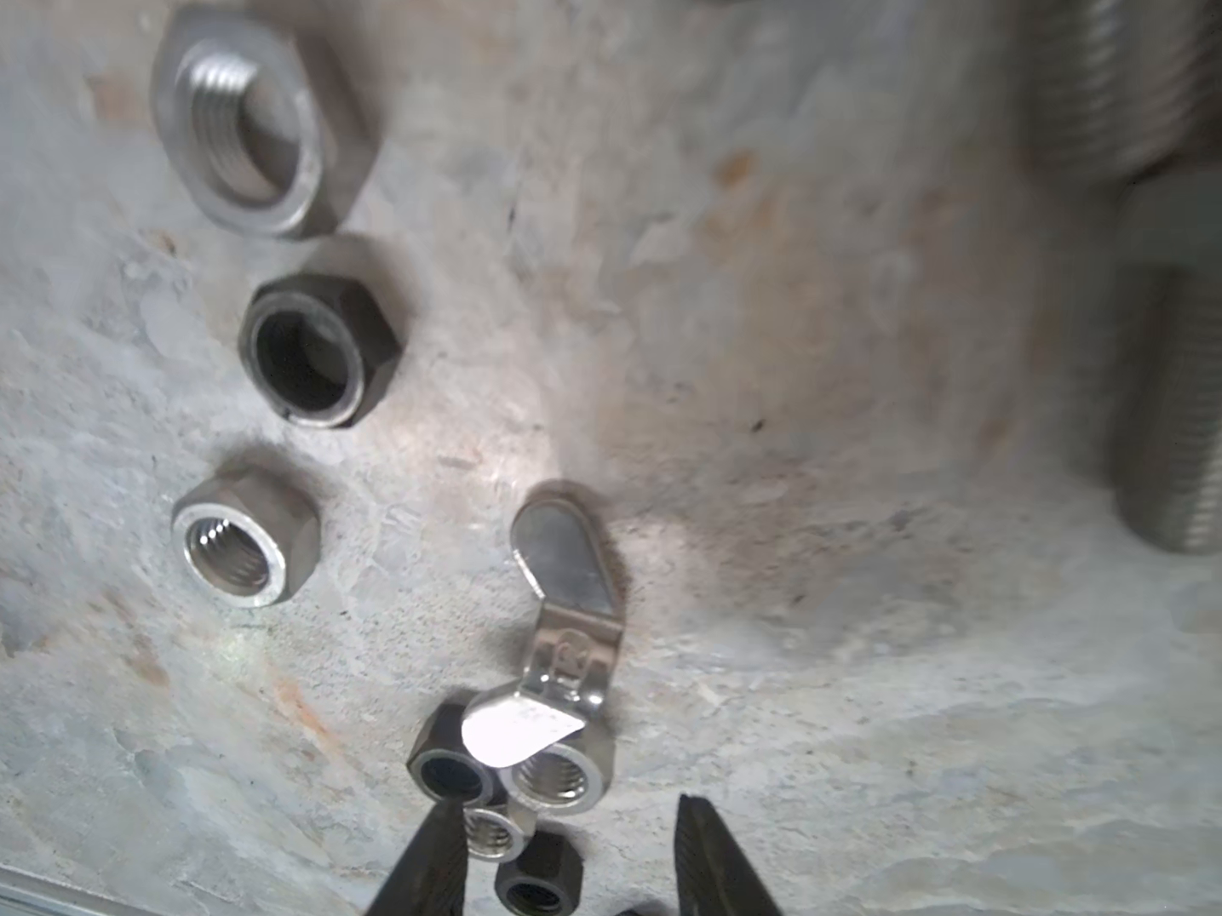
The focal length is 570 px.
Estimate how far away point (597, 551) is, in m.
0.106
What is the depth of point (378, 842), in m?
0.171
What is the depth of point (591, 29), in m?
0.073
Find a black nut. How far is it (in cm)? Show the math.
Location: (317, 336)
Edges: (255, 385), (381, 312)
Span in the image = √((381 - 255)² + (385 - 312)²) = 146 px
True span ≈ 2.3 cm
Depth = focal length · true span / span in the image = 570 · 2.3 / 146 = 9.0 cm
